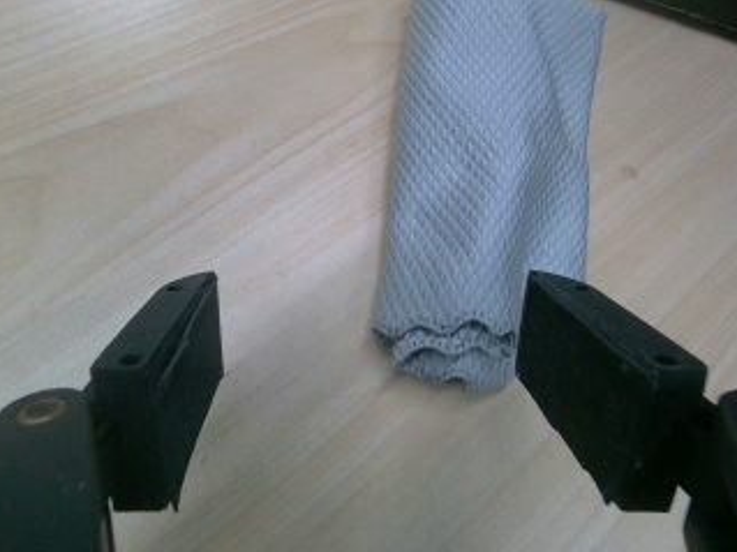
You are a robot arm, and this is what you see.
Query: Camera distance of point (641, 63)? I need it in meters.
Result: Depth: 0.218 m.
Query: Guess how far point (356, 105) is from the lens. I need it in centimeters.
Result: Close to 17.5 cm.
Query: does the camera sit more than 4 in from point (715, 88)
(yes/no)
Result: yes
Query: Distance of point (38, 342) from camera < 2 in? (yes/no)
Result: no
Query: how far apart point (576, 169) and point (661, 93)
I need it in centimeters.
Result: 7.4 cm or so.
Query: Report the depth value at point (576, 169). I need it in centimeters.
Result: Its depth is about 17.5 cm.
